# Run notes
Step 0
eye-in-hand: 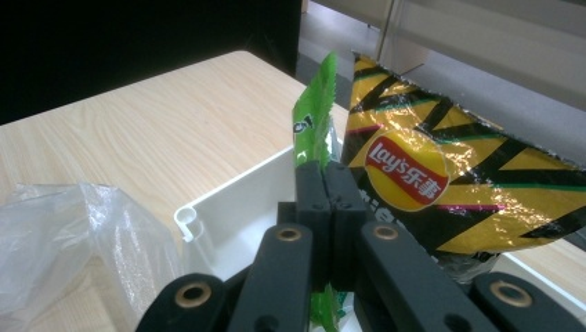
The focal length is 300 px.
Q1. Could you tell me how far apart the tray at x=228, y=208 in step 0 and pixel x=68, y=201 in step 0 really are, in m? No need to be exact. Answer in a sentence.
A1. The direct distance between the tray at x=228, y=208 in step 0 and pixel x=68, y=201 in step 0 works out to 0.13m.

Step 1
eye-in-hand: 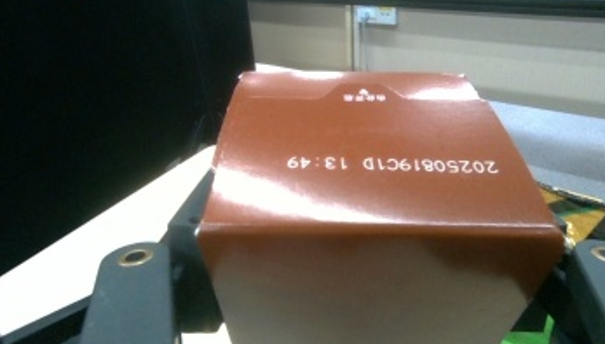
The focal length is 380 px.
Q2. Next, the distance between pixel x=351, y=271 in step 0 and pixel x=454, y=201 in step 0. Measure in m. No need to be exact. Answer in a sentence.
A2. distance from pixel x=351, y=271 in step 0 to pixel x=454, y=201 in step 0 is roughly 0.12m

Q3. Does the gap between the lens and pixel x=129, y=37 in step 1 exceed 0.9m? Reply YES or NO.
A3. YES

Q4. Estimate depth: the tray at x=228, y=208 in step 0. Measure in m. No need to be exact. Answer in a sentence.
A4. The picture puts the tray at x=228, y=208 in step 0 at a depth of 0.31m.

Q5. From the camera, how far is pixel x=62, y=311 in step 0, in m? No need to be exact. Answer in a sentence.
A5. Pixel x=62, y=311 in step 0 is at a depth of 0.28m.

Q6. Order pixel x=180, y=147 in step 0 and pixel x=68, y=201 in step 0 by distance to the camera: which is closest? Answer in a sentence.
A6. Looking at pixel x=180, y=147 in step 0 and pixel x=68, y=201 in step 0, the camera sits closer to pixel x=68, y=201 in step 0.

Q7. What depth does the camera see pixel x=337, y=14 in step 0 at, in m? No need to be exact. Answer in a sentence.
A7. Seen from the camera, pixel x=337, y=14 in step 0 lies at a depth of 2.64m.

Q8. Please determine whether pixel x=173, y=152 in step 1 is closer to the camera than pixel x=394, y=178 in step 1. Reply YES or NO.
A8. NO

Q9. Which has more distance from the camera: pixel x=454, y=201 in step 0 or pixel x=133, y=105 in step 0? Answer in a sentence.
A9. Of pixel x=133, y=105 in step 0 and pixel x=454, y=201 in step 0, the one sitting further away is pixel x=133, y=105 in step 0.

